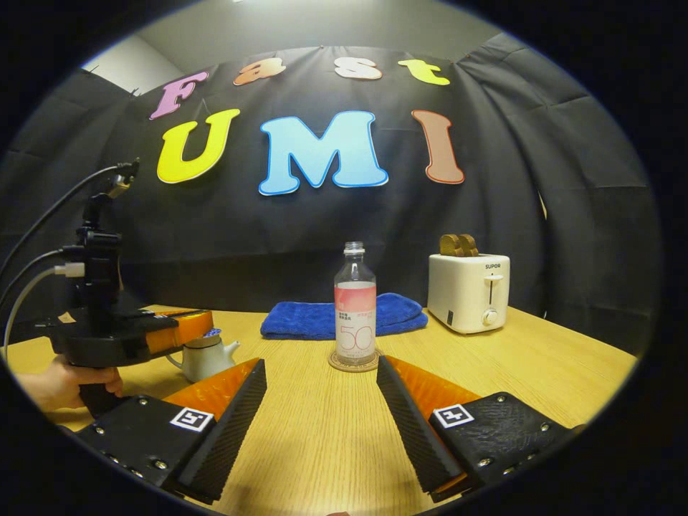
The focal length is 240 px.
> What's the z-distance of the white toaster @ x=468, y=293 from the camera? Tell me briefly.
Roughly 37.1 cm from the viewpoint.
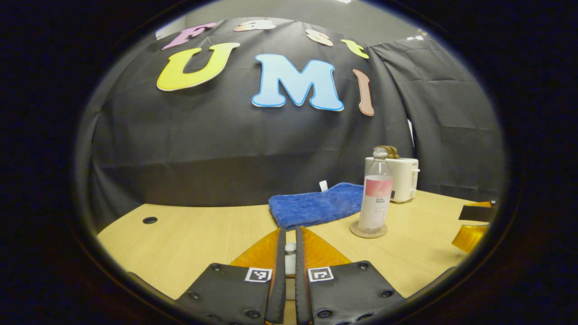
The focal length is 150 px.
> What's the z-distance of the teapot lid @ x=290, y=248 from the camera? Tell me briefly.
Roughly 9.7 cm from the viewpoint.
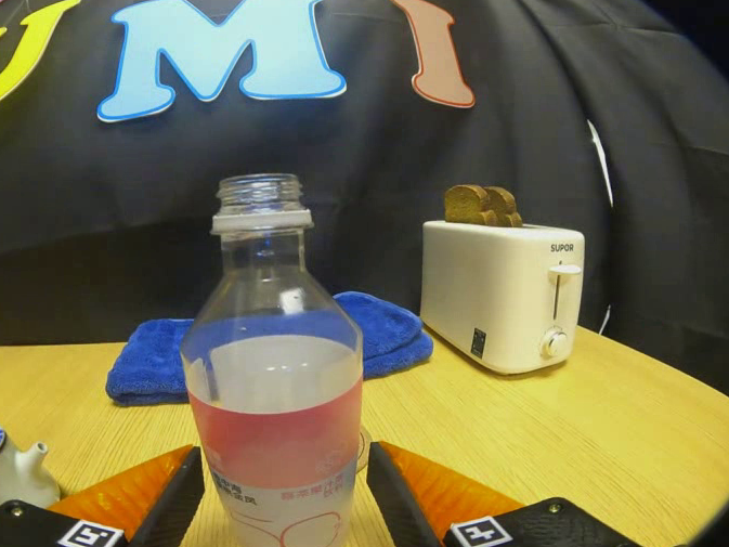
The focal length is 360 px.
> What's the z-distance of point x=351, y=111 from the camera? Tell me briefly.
Roughly 47.2 cm from the viewpoint.
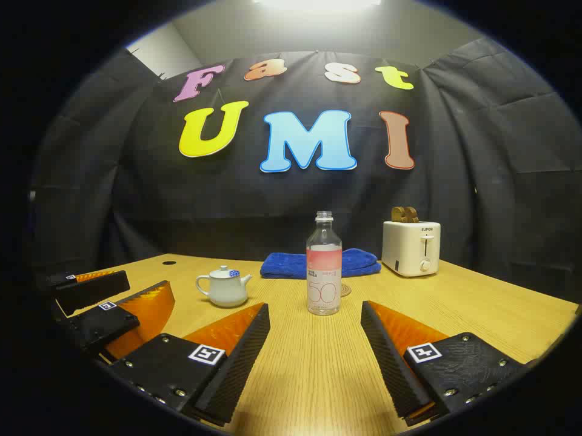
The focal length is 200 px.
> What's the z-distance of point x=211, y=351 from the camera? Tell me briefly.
Roughly 6.6 cm from the viewpoint.
